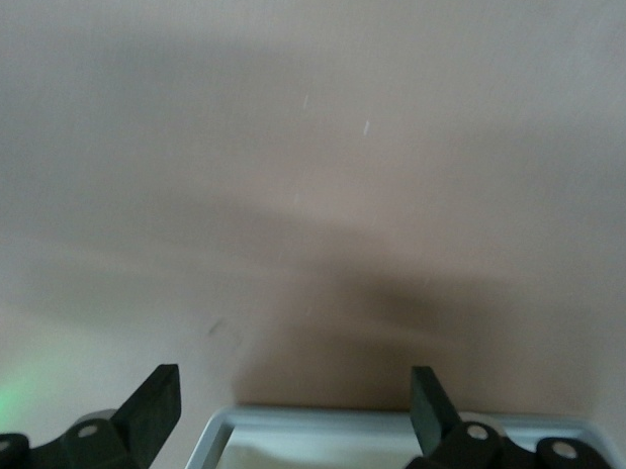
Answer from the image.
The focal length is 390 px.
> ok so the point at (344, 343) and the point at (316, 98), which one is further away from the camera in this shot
The point at (344, 343) is further.
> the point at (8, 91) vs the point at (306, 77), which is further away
I think the point at (8, 91).
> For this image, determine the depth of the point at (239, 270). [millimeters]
Around 268 mm.
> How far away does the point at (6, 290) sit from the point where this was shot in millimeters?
321 mm, roughly.
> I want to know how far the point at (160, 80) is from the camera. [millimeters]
Depth: 223 mm.
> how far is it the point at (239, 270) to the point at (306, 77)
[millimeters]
approx 132 mm
